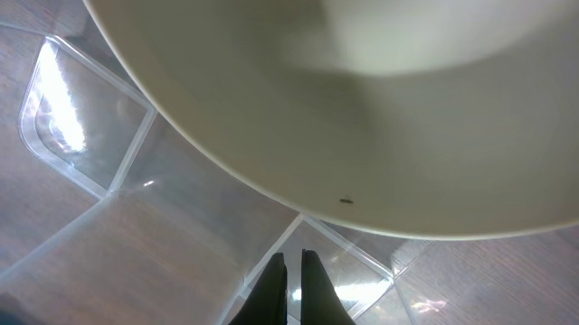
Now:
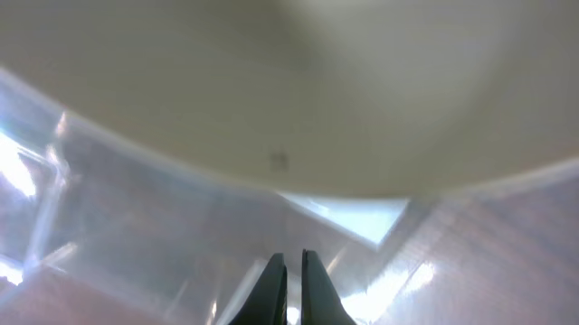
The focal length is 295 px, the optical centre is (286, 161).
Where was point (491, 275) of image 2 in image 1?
[516, 242]
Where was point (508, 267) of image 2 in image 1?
[533, 236]
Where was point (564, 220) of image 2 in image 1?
out of view
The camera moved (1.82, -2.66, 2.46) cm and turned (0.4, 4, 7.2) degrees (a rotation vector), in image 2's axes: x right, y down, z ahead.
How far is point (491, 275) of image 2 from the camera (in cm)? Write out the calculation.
Same point in image 1: (516, 242)
Lens distortion: small
Corrected for the turn = (516, 242) rotated by (-0.4, -4, -7.2) degrees = (493, 213)
Parallax in y = 213 − 275 = -62 px
Pixels from centre = 213 − 161 = 52 px
Depth = (focal length × move down − pixels from centre × move ahead) / parallax = (295 × (-2.66) − 52 × 2.46) / (-62) = (-784.7 − 127.92) / (-62) = -912.62 / (-62) = 14.7 cm
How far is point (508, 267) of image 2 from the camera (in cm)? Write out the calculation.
Same point in image 1: (533, 236)
Lens distortion: small
Corrected for the turn = (533, 236) rotated by (-0.4, -4, -7.2) degrees = (507, 205)
Parallax in y = 205 − 267 = -62 px
Pixels from centre = 205 − 161 = 44 px
Depth = (focal length × move down − pixels from centre × move ahead) / parallax = (295 × (-2.66) − 44 × 2.46) / (-62) = (-784.7 − 108.24) / (-62) = -892.94 / (-62) = 14.4 cm
